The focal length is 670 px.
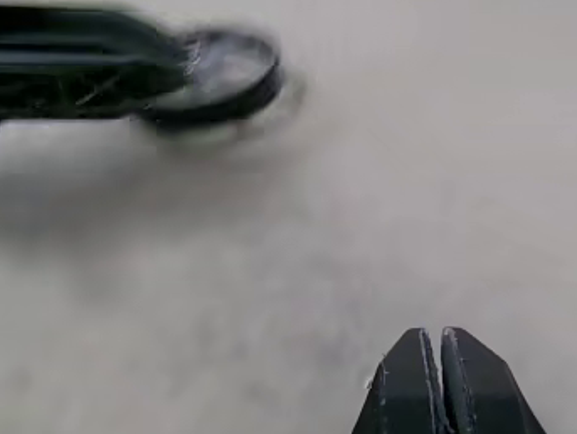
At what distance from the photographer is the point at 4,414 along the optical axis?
8.29 inches

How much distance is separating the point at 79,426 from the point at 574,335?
0.154m

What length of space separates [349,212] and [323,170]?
3.1 cm

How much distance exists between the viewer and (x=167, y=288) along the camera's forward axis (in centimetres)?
24.3

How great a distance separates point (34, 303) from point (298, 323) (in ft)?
0.315

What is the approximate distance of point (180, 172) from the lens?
0.980 ft

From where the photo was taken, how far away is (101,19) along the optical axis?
0.762 feet

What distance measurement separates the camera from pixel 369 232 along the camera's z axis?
0.828ft

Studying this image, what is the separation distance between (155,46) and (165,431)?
0.406 feet

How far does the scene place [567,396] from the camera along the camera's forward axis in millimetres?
184

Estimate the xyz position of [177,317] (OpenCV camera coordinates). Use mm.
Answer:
(-37, 35, 232)

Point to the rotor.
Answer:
(222,68)

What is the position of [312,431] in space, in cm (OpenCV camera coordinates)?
(0.7, 6.2, 19.1)

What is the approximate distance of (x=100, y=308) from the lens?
0.240 metres

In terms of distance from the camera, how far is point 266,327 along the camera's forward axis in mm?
224
